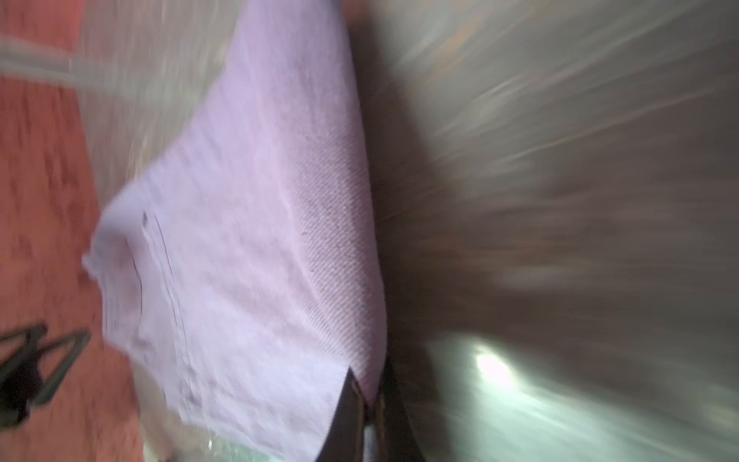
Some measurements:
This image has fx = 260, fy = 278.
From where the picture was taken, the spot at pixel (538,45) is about 8 cm away.
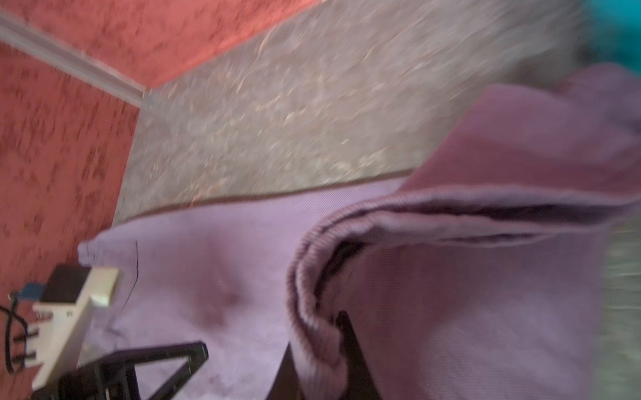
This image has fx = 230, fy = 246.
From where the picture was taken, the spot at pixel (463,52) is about 22 cm away.
